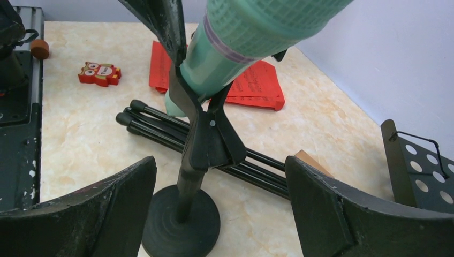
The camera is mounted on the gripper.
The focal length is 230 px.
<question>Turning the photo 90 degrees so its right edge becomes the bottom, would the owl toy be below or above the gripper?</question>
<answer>above</answer>
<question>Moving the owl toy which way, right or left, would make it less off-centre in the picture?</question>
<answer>right</answer>
